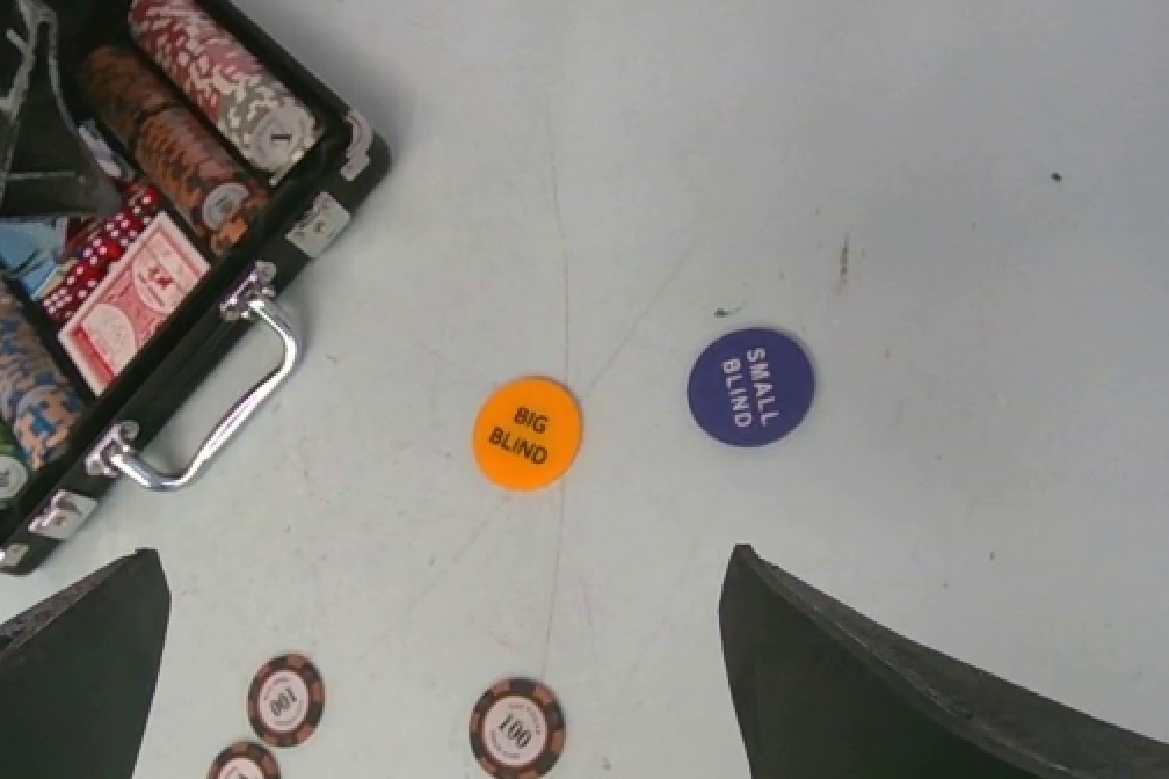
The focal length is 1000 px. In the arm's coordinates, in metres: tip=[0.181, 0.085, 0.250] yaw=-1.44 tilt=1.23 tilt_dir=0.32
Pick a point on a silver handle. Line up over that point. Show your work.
Silver handle: at (253, 304)
Spot straight below the gripper: (758, 687)
Offset right in the image ≈ -0.212 m
Offset up in the image ≈ 0.184 m
Image right, in the arm's axes = (cos(yaw), sin(yaw)) = (cos(-1.44), sin(-1.44)) = (0.130, -0.991)
Image up, in the arm's axes = (-sin(yaw), cos(yaw)) = (0.991, 0.130)
Move = offset right × image right + offset up × image up = -0.212 × (0.130, -0.991) + 0.184 × (0.991, 0.130) = (0.155, 0.234) m
New position = tip + move = (0.181, 0.085) + (0.155, 0.234) = (0.336, 0.319) m
Distance to move = √(0.155² + 0.234²) = 0.281 m
Lined up already (within 0.02 m)? 0.281 ≥ 0.02, so no
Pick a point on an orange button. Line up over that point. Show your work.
Orange button: at (525, 425)
Spot straight below the gripper: (758, 687)
Offset right in the image ≈ -0.086 m
Offset up in the image ≈ 0.111 m
Image right, in the arm's axes = (cos(yaw), sin(yaw)) = (cos(-1.44), sin(-1.44)) = (0.130, -0.991)
Image up, in the arm's axes = (-sin(yaw), cos(yaw)) = (0.991, 0.130)
Move = offset right × image right + offset up × image up = -0.086 × (0.130, -0.991) + 0.111 × (0.991, 0.130) = (0.099, 0.100) m
New position = tip + move = (0.181, 0.085) + (0.099, 0.100) = (0.280, 0.185) m
Distance to move = √(0.099² + 0.100²) = 0.141 m
Lined up already (within 0.02 m)? 0.141 ≥ 0.02, so no
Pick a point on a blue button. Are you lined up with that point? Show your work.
Blue button: at (750, 383)
Spot straight below the gripper: (758, 687)
Offset right in the image ≈ 0.008 m
Offset up in the image ≈ 0.114 m
Image right, in the arm's axes = (cos(yaw), sin(yaw)) = (cos(-1.44), sin(-1.44)) = (0.130, -0.991)
Image up, in the arm's axes = (-sin(yaw), cos(yaw)) = (0.991, 0.130)
Move = offset right × image right + offset up × image up = 0.008 × (0.130, -0.991) + 0.114 × (0.991, 0.130) = (0.114, 0.007) m
New position = tip + move = (0.181, 0.085) + (0.114, 0.007) = (0.295, 0.092) m
Distance to move = √(0.114² + 0.007²) = 0.114 m
Lined up (within 0.02 m)? 0.114 ≥ 0.02, so no
